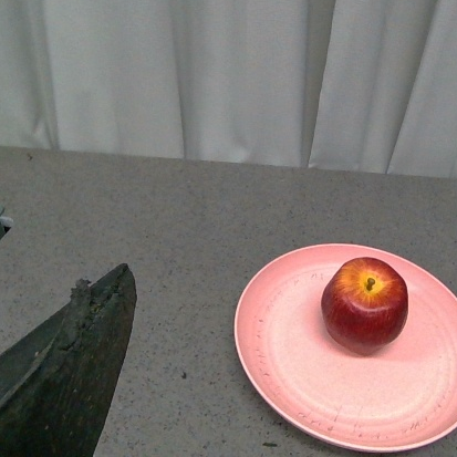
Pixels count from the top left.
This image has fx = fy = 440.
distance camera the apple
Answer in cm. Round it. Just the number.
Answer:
38
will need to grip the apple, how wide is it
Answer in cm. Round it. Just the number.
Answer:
7
